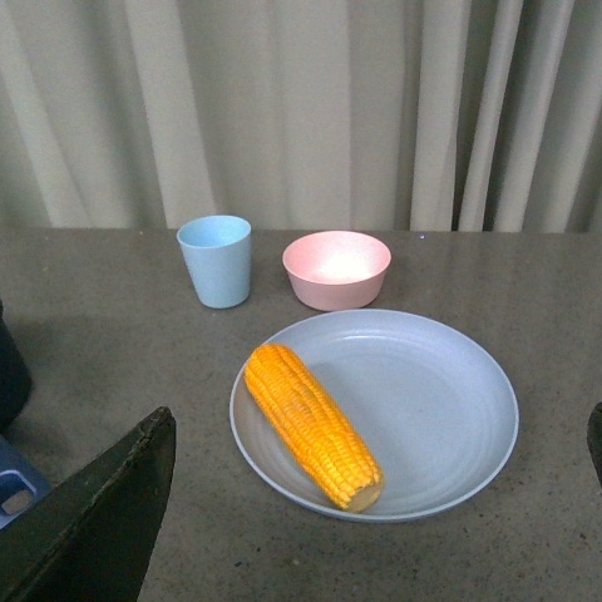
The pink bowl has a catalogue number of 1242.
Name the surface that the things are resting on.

A dark grey-brown tabletop

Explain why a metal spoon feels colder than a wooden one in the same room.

Metal conducts heat away from your hand faster than wood does.

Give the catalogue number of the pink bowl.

1242

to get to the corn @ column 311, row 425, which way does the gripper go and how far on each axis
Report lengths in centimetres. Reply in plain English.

2.7 centimetres to the left, 17.5 centimetres down and 18.2 centimetres forward, relative to the hand.

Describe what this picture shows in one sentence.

An ear of yellow corn lies on a pale round plate, with a light blue cup and a pink bowl behind it and dark gripper fingers at the edges.

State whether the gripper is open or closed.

The gripper is open.

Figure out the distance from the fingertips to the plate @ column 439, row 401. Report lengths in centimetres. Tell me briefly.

Close to 33.9 centimetres.

